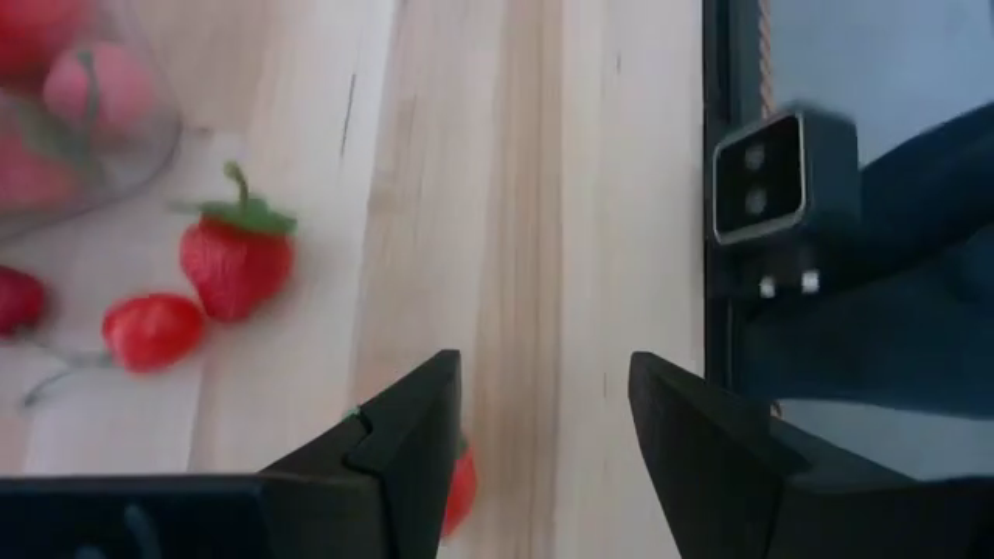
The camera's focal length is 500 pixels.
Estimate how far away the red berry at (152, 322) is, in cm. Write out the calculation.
True span ≈ 2.2 cm
Endpoints: (143, 295), (167, 366)
Apparent span = √((167 - 143)² + (366 - 295)²) = 75 px
Depth = focal length · true span / apparent span = 500 · 2.2 / 75 = 14.7 cm
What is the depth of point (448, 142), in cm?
19.5
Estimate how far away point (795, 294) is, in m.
0.204
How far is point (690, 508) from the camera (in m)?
0.080
